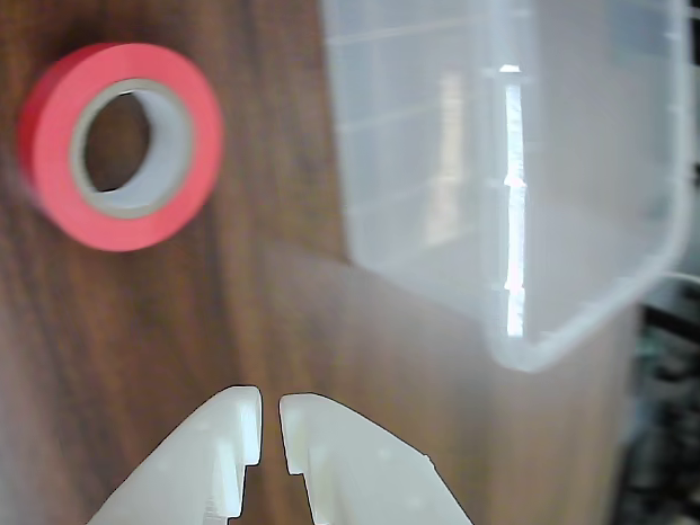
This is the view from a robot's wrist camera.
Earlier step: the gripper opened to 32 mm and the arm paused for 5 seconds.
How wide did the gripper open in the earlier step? The gripper opened to 32 mm.
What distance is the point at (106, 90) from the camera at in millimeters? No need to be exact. 122
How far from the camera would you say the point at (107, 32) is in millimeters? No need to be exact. 137
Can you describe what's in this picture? A pair of white gripper fingers points at a brown wood-grain surface holding a roll of pinkish-red tape and a clear container.
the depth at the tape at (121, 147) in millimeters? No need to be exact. 152
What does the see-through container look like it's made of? Clear plastic
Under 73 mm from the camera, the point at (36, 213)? No
